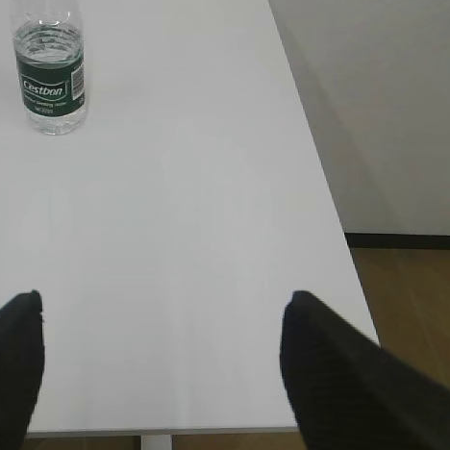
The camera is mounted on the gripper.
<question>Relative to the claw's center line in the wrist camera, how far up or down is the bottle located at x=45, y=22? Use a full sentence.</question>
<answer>In the eye-in-hand camera, the up/down gap between the gripper's aim and the bottle located at x=45, y=22 is 5.3 centimeters up.</answer>
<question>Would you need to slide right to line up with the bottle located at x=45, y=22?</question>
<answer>No.</answer>
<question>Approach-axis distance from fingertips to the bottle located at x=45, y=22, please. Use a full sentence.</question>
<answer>The axial distance from the jaws to the bottle located at x=45, y=22 is 29.6 centimeters.</answer>
